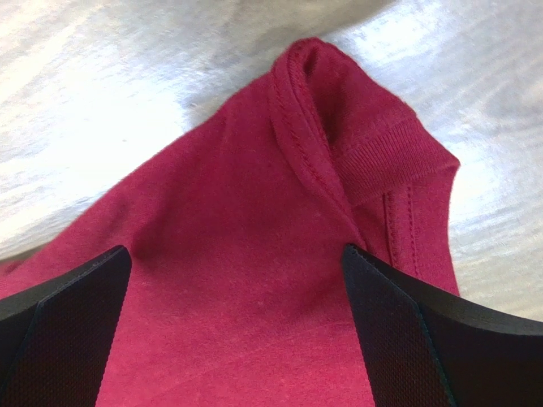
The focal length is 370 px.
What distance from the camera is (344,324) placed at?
162 mm

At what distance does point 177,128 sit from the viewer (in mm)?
144

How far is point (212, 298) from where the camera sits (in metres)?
0.162

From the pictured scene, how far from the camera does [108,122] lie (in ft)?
0.476

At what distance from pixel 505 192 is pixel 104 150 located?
0.159 metres

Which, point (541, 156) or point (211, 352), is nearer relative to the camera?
point (541, 156)

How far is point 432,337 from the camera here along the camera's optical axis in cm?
8.0

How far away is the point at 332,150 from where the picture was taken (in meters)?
0.136

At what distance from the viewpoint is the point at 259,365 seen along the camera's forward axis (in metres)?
0.175

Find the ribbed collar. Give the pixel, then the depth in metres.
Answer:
(361,144), 0.133 metres

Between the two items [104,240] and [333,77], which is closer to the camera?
[333,77]

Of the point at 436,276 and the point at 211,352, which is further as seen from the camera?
the point at 211,352

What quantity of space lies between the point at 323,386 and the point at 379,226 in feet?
0.284

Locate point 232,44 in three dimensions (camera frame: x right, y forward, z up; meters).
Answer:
(-0.014, 0.133, 0.058)

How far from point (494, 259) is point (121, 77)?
0.165 m

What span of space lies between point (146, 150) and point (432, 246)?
120mm

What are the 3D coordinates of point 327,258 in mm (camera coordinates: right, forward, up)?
(23, 152, -22)

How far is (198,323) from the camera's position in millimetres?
167
